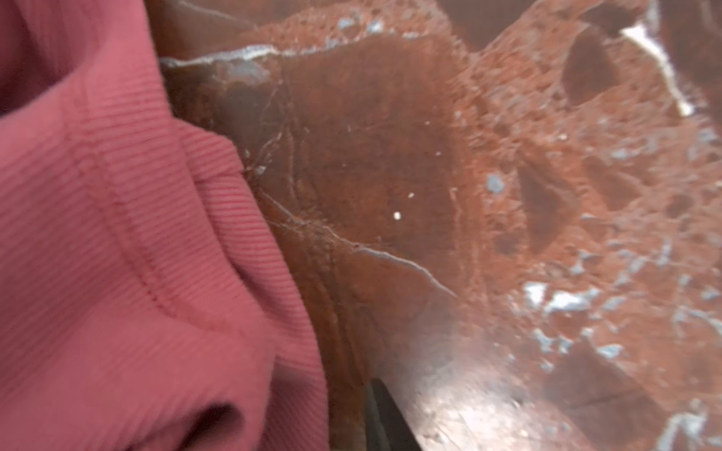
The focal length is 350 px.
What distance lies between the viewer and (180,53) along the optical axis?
0.087 m

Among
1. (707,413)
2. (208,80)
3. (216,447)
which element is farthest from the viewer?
(707,413)

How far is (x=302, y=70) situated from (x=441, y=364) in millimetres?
85

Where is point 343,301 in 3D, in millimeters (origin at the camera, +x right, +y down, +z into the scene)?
(-6, 20, 99)

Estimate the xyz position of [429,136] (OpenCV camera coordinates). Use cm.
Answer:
(1.8, -2.3, 9.6)

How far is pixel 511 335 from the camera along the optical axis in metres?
0.104

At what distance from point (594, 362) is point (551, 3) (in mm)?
91

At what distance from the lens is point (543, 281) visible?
0.340ft

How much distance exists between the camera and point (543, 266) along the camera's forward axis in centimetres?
10.3

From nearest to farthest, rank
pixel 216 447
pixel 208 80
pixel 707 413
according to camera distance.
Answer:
pixel 216 447, pixel 208 80, pixel 707 413

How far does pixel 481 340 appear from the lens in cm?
10.4

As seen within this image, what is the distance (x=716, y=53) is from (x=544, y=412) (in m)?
0.100

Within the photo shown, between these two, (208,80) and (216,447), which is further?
(208,80)

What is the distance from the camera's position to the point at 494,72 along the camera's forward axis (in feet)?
0.314

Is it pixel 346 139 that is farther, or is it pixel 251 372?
pixel 346 139

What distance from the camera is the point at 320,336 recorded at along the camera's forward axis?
0.326 feet

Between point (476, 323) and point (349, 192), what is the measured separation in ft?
0.160

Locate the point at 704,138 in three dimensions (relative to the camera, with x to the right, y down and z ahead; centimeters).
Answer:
(8.9, -2.2, 10.3)

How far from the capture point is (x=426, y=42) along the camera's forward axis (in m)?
0.093

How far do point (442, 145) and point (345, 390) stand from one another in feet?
0.229

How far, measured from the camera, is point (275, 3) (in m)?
0.088

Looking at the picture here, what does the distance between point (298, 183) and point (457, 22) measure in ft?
0.191

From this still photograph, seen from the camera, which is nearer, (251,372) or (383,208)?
(251,372)
